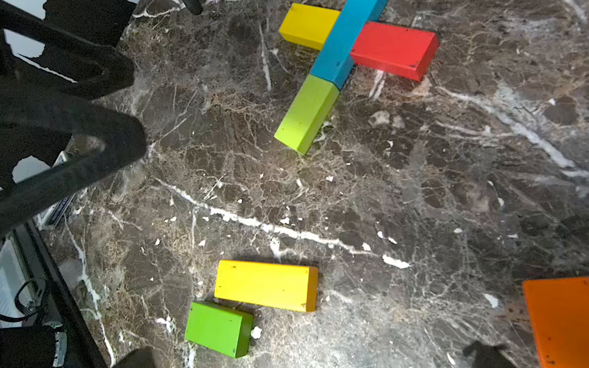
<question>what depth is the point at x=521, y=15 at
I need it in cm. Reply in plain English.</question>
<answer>The range from the camera to the point at x=521, y=15 is 20.6 centimeters.</answer>
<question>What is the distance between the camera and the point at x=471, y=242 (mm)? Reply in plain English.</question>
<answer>The depth of the point at x=471, y=242 is 190 millimeters.</answer>
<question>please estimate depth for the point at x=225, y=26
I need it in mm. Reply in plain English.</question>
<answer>The estimated depth of the point at x=225, y=26 from the camera is 384 millimeters.</answer>
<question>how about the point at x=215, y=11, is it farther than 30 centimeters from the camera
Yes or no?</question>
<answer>yes</answer>
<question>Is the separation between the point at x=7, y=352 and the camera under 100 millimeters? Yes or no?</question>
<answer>no</answer>
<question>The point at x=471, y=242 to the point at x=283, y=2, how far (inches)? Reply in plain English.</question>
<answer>As the crow flies, the point at x=471, y=242 to the point at x=283, y=2 is 11.3 inches.</answer>
